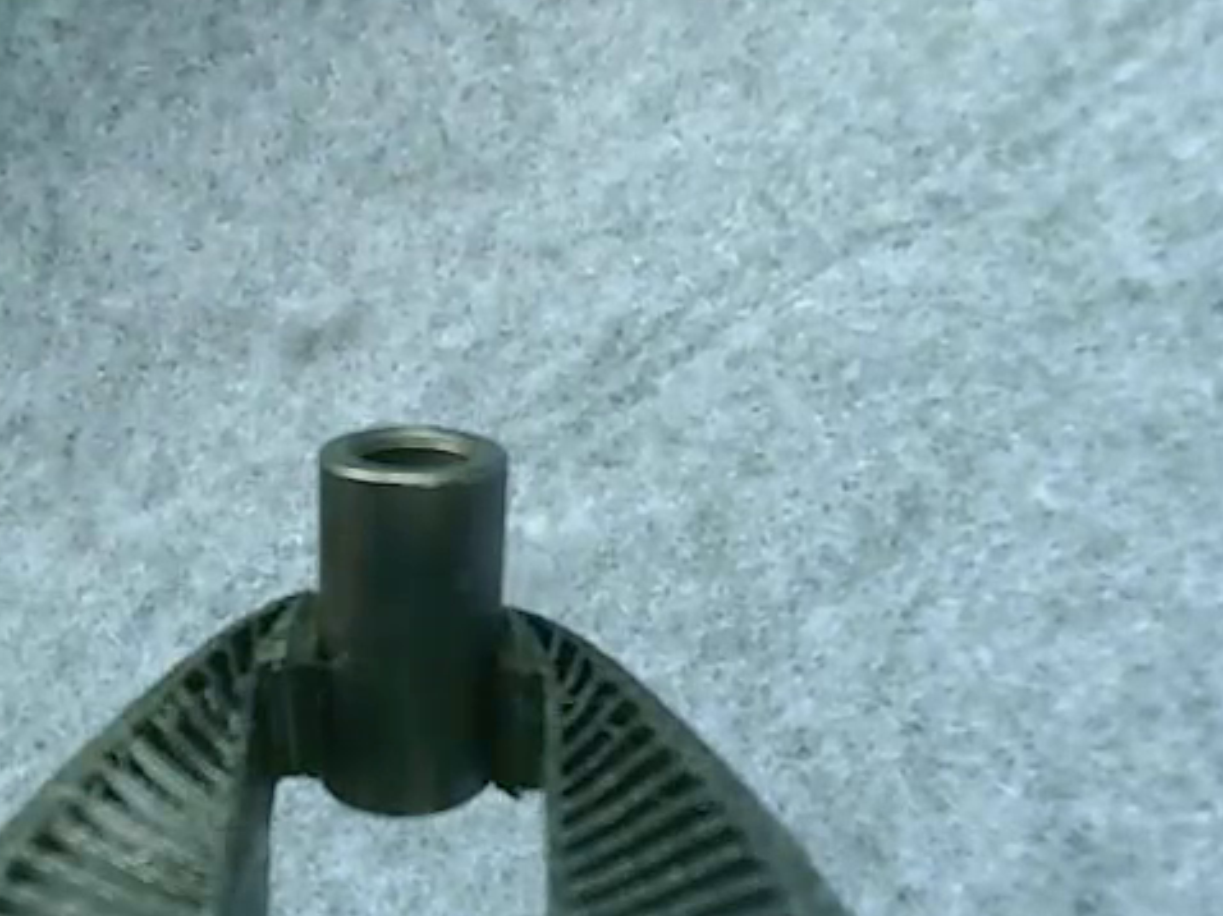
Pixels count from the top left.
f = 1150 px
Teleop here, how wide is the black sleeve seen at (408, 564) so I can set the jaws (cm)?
1.9 cm

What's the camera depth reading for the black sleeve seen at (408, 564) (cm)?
11.1 cm

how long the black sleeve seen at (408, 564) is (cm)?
4.0 cm

